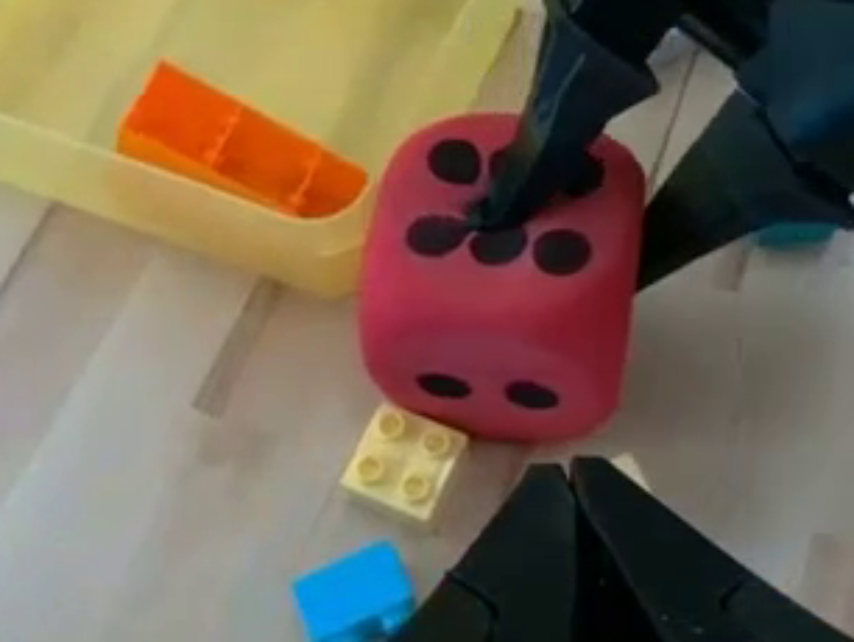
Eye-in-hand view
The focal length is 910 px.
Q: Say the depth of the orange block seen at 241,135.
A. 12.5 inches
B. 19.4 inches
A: A. 12.5 inches
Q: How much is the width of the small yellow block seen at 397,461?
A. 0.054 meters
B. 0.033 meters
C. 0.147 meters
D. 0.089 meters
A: B. 0.033 meters
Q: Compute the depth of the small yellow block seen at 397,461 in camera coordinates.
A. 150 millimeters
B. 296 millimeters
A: B. 296 millimeters
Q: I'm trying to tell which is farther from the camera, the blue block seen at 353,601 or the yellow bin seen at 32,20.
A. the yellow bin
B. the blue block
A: A. the yellow bin
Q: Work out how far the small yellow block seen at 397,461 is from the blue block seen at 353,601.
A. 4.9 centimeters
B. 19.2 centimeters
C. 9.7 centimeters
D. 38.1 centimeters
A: A. 4.9 centimeters
